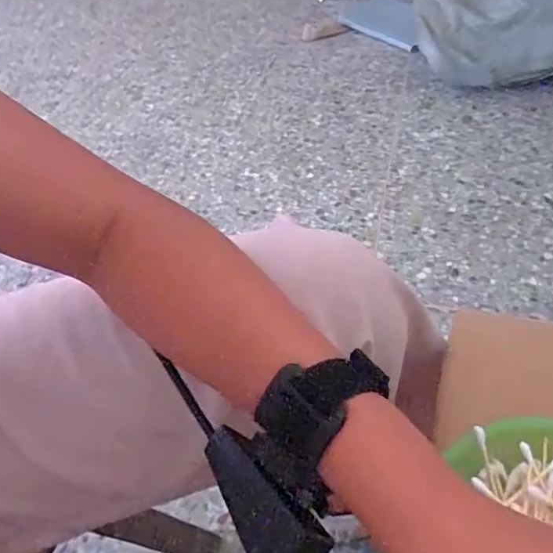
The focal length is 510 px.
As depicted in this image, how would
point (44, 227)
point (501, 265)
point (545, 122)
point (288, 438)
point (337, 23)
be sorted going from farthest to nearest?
point (337, 23), point (545, 122), point (501, 265), point (44, 227), point (288, 438)

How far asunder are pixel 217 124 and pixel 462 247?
724 millimetres

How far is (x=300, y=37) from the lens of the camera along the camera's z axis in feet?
5.081

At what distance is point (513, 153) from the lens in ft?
3.709

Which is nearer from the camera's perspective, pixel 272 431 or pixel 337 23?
pixel 272 431

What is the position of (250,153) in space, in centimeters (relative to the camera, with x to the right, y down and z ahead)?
(-6.4, -30.4, 124.5)

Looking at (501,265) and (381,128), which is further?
(381,128)

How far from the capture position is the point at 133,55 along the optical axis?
159.9 cm

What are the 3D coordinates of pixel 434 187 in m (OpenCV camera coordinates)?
(0.349, -0.197, 1.090)

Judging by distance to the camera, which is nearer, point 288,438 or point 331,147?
point 288,438

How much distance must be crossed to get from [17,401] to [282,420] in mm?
219

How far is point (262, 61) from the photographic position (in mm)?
1495

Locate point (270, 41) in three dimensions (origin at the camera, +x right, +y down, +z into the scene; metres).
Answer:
(-0.020, -0.748, 1.560)

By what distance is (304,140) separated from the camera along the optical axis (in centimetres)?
125.4

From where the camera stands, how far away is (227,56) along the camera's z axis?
151.1 cm

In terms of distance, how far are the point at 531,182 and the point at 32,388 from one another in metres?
1.046

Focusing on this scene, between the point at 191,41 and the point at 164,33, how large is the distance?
11.1cm

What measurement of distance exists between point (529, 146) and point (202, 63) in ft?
3.189

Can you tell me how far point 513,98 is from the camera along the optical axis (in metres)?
1.229

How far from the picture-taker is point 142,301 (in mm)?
296

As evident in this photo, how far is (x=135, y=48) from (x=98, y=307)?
1506mm

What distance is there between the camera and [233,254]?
29.1 cm

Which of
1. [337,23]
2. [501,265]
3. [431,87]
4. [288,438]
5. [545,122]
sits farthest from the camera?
[337,23]
